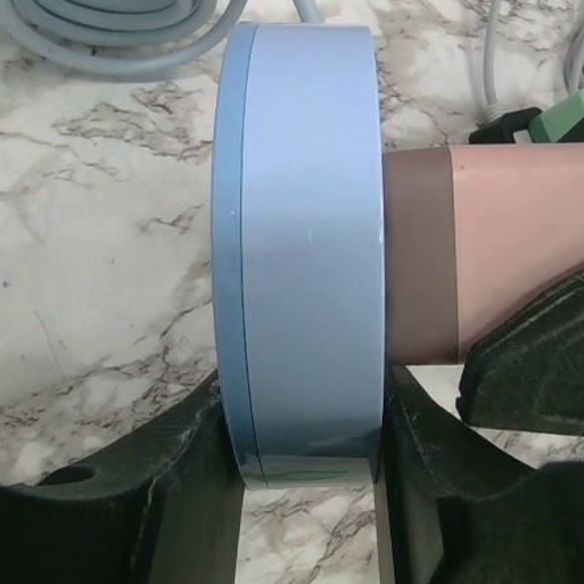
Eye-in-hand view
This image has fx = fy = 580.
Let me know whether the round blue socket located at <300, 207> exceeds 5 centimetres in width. no
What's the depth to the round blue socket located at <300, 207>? 9.1 centimetres or so.
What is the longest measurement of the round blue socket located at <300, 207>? Estimated 8.6 centimetres.
